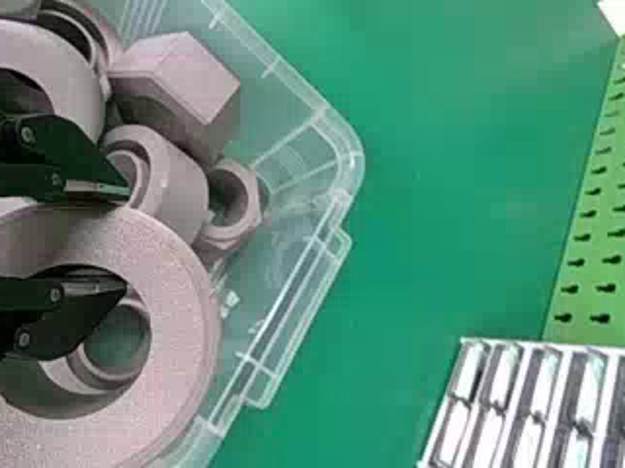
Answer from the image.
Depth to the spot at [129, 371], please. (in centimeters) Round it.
29 cm
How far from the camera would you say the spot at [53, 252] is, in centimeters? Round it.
14 cm
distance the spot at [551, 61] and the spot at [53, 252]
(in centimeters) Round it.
89 cm
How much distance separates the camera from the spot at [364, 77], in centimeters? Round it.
54 cm
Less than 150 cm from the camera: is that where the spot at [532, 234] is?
yes
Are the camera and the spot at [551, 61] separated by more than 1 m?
no
